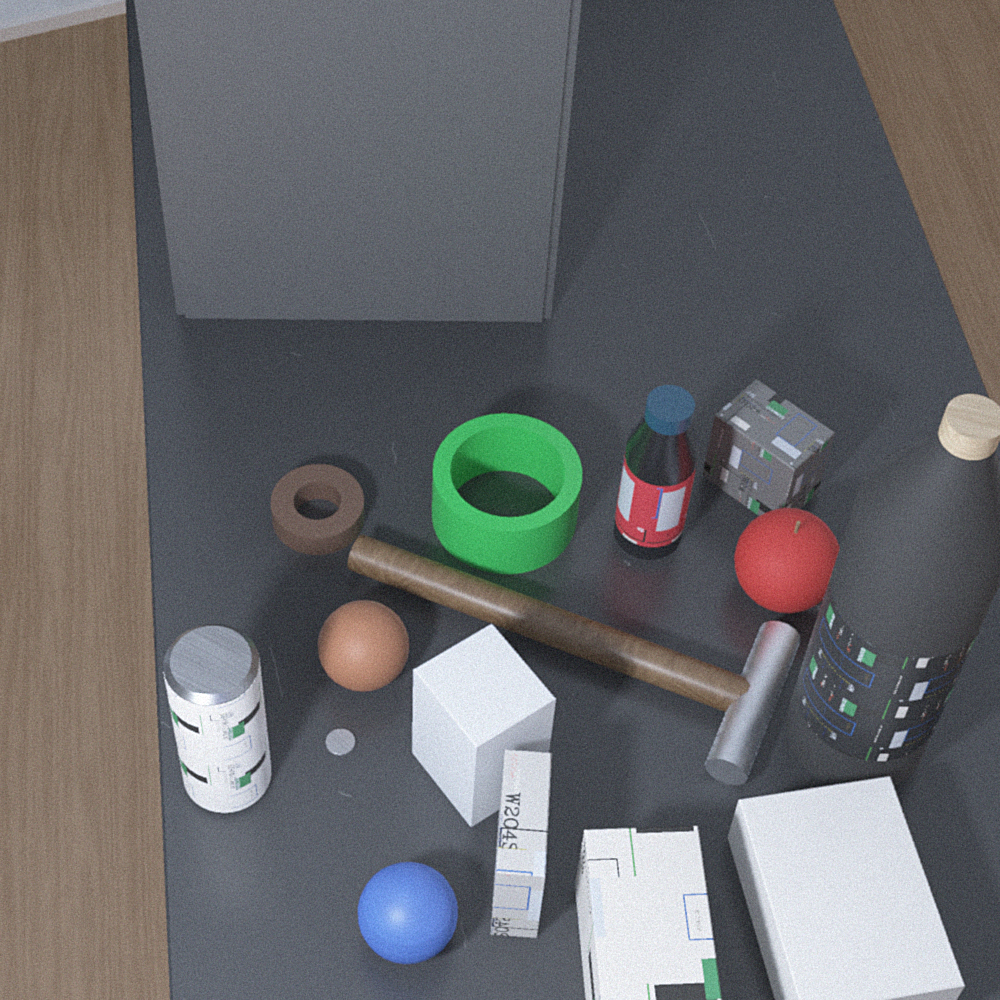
Question: How far from the bottle near [657, 476] is the ball near [407, 912]? In cm, please. Just the number.
Answer: 32.2

Question: How far back from the lens is the ball near [407, 912]? In cm, please. Just the number.
Answer: 104.7

Question: Looking at this photo, what's the depth of the bottle near [657, 476]? In cm, please. Just the number.
Answer: 119.4

Question: How far off is the hammer near [609, 648] from whoever took this picture? In cm, please. Just the number.
Answer: 119.5

Question: Estimate the real-world distance between the hammer near [609, 648] and the point at [514, 503]. In cm, please. Just the number.
Answer: 14.5

Question: Depth reading at the point at [516, 35]? In cm, please. Just the number.
Answer: 118.0

Question: What distance separates the point at [415, 740] from the camera? In cm, please. Just the number.
Answer: 115.2

Question: Estimate, in the real 3D scene, the distance from the point at [516, 35] to the point at [816, 429]. In cm, please. Just the number.
Answer: 32.3

